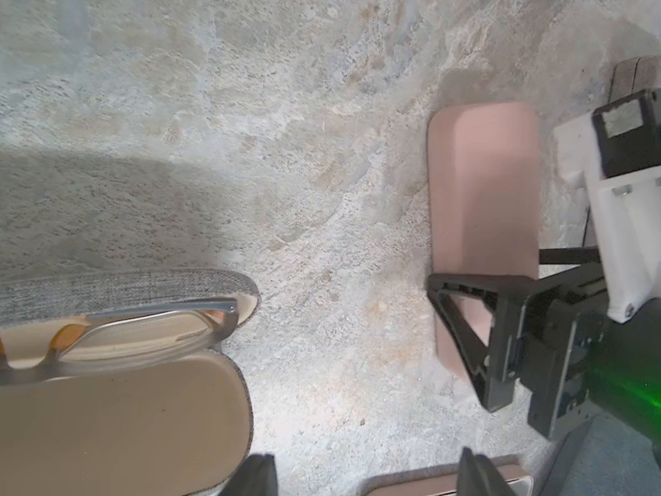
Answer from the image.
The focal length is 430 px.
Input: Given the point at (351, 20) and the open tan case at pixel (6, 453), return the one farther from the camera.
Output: The point at (351, 20)
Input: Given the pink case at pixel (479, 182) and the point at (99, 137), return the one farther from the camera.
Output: The pink case at pixel (479, 182)
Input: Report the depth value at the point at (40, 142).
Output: Approximately 17.4 cm
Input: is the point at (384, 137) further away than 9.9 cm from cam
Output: Yes
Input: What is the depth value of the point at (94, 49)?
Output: Approximately 17.5 cm
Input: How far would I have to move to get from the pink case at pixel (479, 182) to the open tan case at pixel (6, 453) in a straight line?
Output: Approximately 23.6 cm
